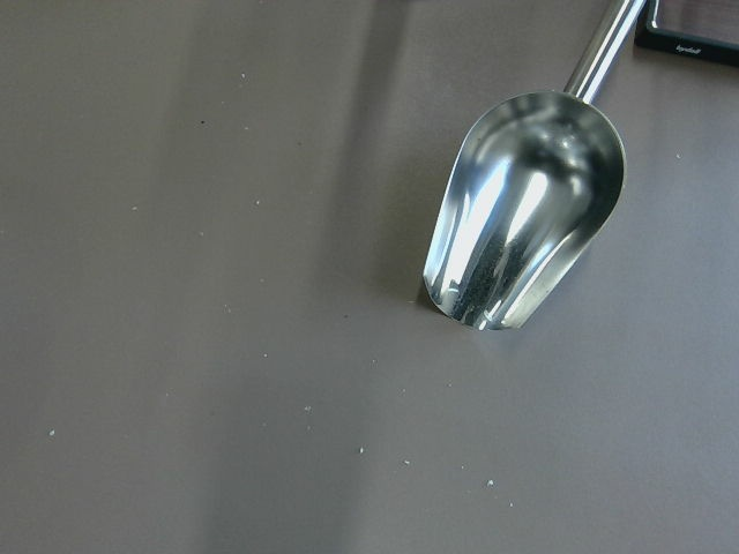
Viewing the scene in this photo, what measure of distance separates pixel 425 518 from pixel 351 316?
0.429 feet

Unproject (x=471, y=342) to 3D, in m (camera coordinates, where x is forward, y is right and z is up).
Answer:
(0.338, 0.064, -0.042)

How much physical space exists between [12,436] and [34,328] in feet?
0.229

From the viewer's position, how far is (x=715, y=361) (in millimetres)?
330

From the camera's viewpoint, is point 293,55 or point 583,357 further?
point 293,55

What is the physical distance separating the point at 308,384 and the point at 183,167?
0.170m

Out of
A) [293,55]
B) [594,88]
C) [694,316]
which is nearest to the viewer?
[594,88]

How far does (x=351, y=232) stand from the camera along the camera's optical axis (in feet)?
1.156

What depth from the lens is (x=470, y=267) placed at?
32.9 centimetres

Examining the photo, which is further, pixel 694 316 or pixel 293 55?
pixel 293 55

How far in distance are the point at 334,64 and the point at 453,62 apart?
8.2cm

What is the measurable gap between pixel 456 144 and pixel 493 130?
0.134ft

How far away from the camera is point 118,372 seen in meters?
0.344

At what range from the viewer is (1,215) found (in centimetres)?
36.4

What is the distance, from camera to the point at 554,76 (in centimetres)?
36.3

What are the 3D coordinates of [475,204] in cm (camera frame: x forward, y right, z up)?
(32.5, 6.3, 4.3)

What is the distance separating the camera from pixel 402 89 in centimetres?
36.6

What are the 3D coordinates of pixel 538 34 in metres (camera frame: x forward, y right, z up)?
(0.368, 0.116, 0.167)

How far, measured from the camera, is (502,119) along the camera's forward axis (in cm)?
31.9

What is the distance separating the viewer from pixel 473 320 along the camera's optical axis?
1.083 feet

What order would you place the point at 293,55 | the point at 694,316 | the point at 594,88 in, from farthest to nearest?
the point at 293,55 > the point at 694,316 > the point at 594,88

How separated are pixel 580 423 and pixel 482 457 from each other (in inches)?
2.52

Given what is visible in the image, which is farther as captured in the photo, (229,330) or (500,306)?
(229,330)
